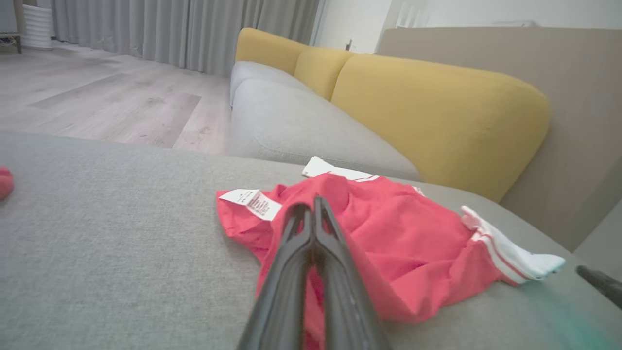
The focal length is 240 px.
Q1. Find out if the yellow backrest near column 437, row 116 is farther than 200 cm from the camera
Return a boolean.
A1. False

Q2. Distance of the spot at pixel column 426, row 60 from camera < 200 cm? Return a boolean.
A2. True

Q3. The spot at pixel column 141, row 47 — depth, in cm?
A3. That's 282.3 cm.

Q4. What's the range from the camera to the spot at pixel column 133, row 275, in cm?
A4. Somewhere near 16.4 cm.

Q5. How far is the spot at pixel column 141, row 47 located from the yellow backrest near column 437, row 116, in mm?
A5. It's about 3558 mm.

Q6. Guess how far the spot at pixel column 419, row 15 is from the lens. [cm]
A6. I'd say 162.8 cm.

